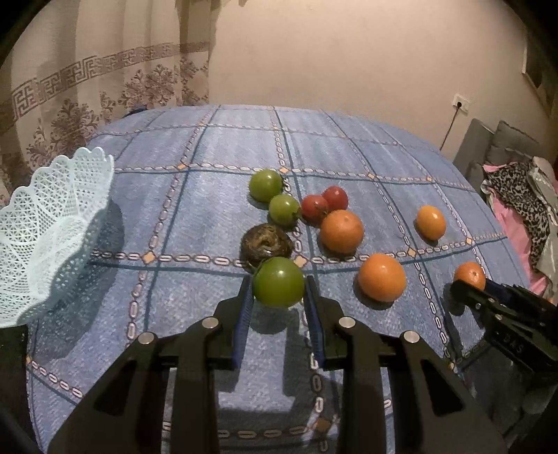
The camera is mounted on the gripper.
Which would a lidar pulse from the camera bounce back from sooner: the orange fruit at <341, 231> or the small round green tomato at <278, 281>? the small round green tomato
If the gripper traveled in a straight line from the camera to each object, which trip would be longer, the orange fruit at <341, 231> or the small round green tomato at <278, 281>? the orange fruit
